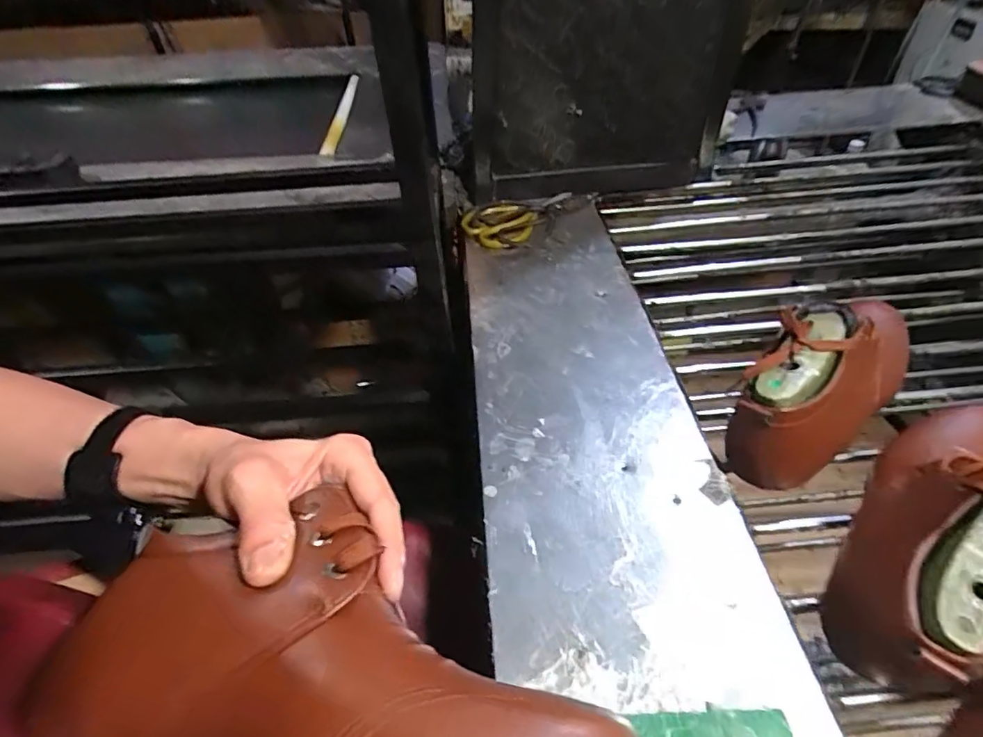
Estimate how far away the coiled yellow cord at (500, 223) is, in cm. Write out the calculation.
Opposite edges: (460, 222), (538, 222)
Real size ≈ 12.1 cm
Size in pixels = 538 - 460 = 78 px
Focal length ≈ 520 px
Distance = focal length · real size / size in pixels = 520 · 12.1 / 78 = 80.7 cm
